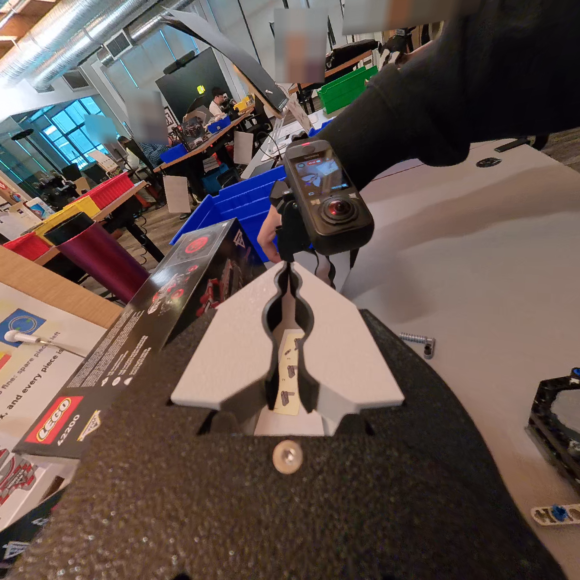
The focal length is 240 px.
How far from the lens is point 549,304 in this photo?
23.2 cm

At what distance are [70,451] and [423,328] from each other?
0.304 m

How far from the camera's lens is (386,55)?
1791 millimetres

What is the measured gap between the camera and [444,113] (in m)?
0.237

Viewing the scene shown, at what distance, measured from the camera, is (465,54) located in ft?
0.692

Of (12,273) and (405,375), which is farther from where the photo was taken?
(12,273)

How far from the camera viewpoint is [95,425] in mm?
150

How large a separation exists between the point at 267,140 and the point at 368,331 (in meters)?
1.575

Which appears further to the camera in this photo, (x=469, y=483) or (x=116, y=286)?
(x=116, y=286)

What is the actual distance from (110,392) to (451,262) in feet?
1.221

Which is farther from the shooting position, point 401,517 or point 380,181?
point 380,181

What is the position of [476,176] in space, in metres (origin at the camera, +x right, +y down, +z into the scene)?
(0.317, -0.193, 0.413)

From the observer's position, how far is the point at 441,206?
0.393 m

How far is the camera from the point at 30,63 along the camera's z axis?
169.55 inches

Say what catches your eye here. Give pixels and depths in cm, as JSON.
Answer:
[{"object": "blue pin", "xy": [557, 514], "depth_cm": 13.0}, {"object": "black frame assembly", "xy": [559, 420], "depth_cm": 15.4}, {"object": "black set box", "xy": [163, 320], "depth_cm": 20.5}]

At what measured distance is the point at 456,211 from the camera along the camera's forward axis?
14.65 inches

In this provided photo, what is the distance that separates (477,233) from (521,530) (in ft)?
1.216

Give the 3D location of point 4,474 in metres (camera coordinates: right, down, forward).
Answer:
(-0.208, 0.134, 0.177)
